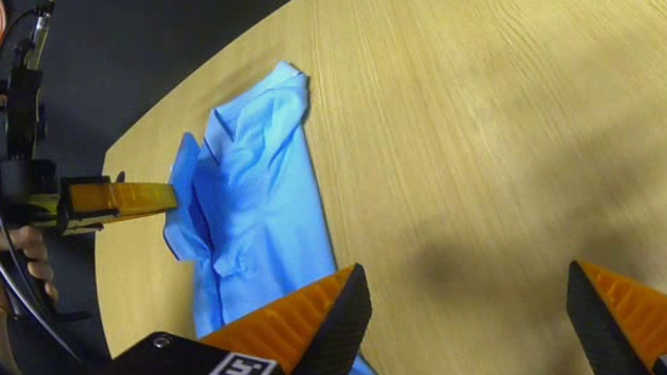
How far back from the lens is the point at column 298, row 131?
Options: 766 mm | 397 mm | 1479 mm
397 mm

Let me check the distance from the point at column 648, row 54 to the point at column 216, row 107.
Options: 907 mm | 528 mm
528 mm

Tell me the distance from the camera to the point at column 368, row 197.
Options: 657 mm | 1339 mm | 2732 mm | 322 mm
322 mm

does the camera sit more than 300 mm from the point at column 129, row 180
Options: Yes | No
Yes

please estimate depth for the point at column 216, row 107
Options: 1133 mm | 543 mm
543 mm

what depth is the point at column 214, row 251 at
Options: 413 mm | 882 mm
413 mm

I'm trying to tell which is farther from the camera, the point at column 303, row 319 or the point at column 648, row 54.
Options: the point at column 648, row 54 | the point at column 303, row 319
the point at column 648, row 54

